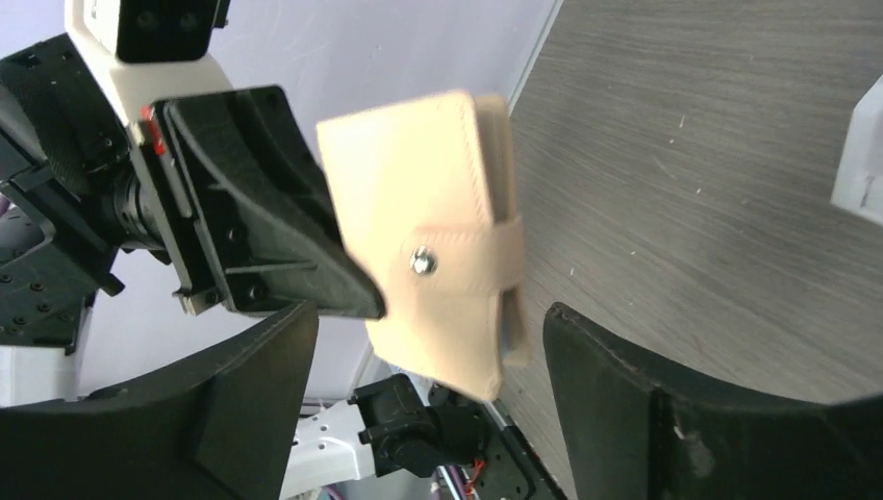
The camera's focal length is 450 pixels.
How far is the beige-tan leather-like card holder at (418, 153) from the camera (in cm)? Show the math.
Physical span ≈ 10.3 cm
Opposite edges: (408, 102), (466, 394)
Span in pixels = √((466 − 408)² + (394 − 102)²) = 298 px
Distance from the camera = focal length × physical span ÷ span in pixels = 450 × 10.3 ÷ 298 = 15.6 cm
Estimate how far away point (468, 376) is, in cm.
16.1
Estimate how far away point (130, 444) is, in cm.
6.0
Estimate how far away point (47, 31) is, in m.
0.447
